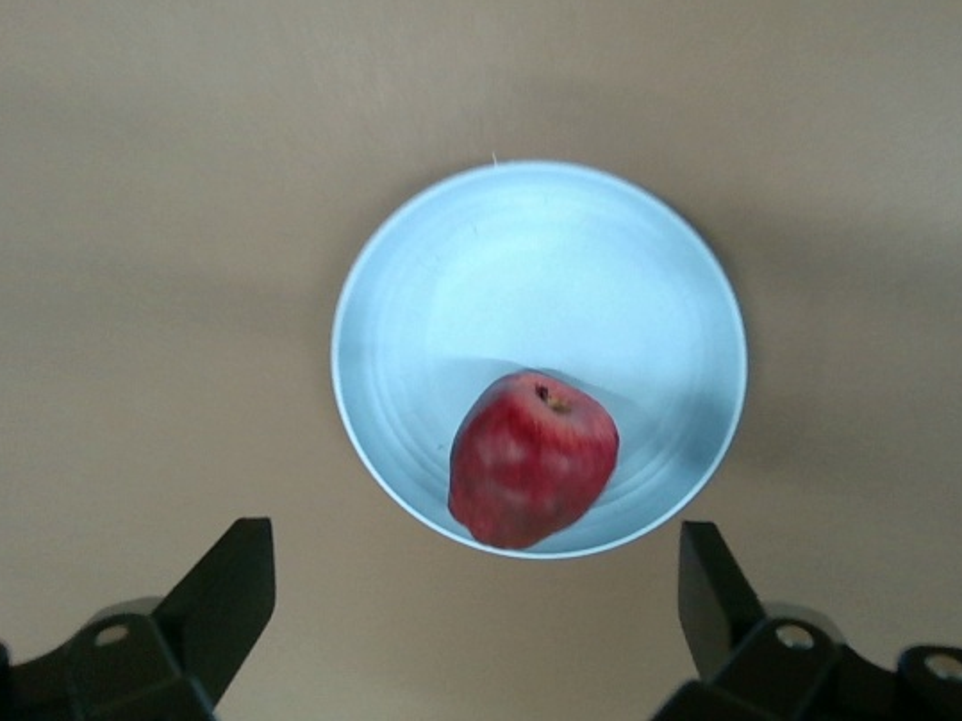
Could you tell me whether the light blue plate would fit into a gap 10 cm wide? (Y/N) N
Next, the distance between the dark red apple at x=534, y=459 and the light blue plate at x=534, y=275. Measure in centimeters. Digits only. 9.0
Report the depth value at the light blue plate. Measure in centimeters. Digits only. 34.3
